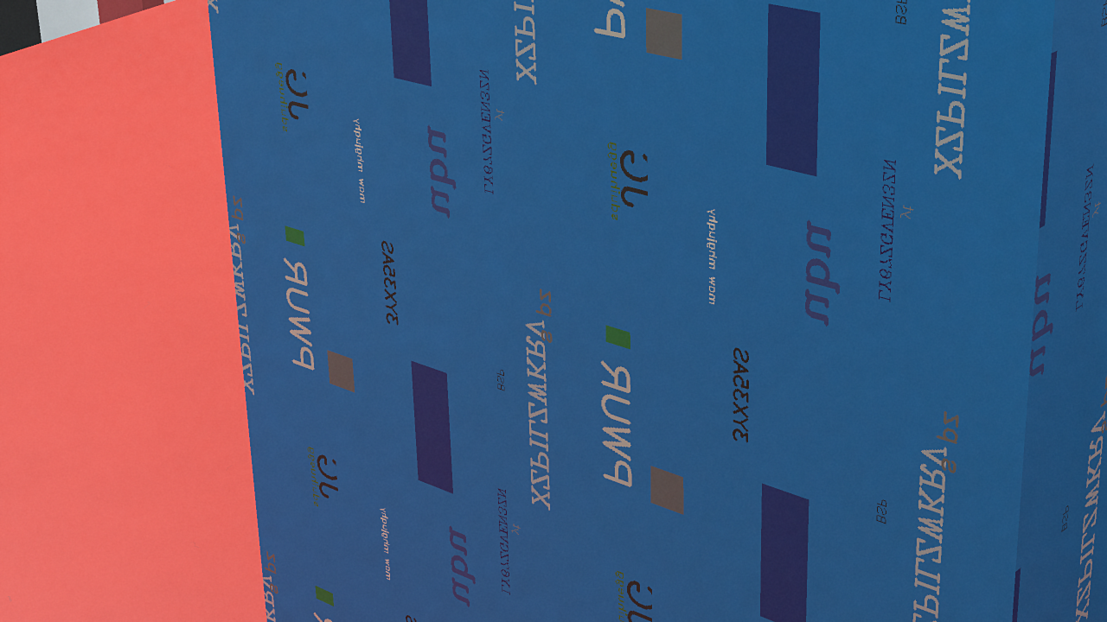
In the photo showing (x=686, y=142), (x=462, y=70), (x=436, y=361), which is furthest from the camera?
(x=436, y=361)

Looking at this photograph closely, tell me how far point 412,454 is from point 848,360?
0.10 m

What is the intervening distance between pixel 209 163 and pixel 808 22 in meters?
0.51

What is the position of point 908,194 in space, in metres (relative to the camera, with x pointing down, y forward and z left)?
(-0.016, 0.278, -0.048)

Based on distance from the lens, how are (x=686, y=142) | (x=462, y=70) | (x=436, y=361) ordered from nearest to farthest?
(x=686, y=142) < (x=462, y=70) < (x=436, y=361)

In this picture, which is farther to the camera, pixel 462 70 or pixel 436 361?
pixel 436 361

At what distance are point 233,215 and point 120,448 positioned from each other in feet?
0.61

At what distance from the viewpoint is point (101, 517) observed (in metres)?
0.51

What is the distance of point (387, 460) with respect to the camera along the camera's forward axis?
1.218 ft

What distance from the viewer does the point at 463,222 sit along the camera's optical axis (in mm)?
338

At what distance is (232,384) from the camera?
583 millimetres

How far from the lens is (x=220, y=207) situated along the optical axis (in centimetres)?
72.0

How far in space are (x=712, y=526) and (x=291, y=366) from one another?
0.319 ft

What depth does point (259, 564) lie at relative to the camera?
48.9 centimetres

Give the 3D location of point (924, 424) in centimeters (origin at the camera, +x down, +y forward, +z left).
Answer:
(1.6, 28.9, -5.2)

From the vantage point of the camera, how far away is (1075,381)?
286 millimetres

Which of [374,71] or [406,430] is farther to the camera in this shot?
[406,430]

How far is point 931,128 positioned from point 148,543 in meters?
0.28

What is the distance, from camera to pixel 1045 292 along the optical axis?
27.2 cm

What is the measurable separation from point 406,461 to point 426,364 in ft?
0.07

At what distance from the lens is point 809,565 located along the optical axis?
31.1cm

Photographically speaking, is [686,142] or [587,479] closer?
[686,142]

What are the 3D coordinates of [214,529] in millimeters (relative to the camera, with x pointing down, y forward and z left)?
(54, 505, 83)
